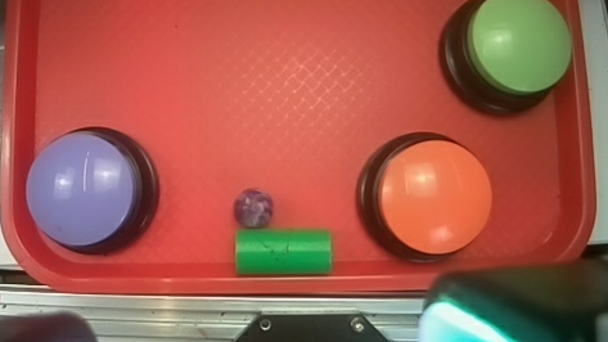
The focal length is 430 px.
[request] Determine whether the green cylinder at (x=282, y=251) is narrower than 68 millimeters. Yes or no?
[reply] Yes.
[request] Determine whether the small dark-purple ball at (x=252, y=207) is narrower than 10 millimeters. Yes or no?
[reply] No.
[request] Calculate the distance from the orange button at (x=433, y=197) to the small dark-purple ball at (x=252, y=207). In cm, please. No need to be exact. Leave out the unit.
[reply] 11
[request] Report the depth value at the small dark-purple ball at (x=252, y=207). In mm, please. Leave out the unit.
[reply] 273
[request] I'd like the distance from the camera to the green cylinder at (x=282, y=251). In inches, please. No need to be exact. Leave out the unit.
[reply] 10
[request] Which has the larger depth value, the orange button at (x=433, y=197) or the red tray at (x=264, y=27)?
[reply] red tray
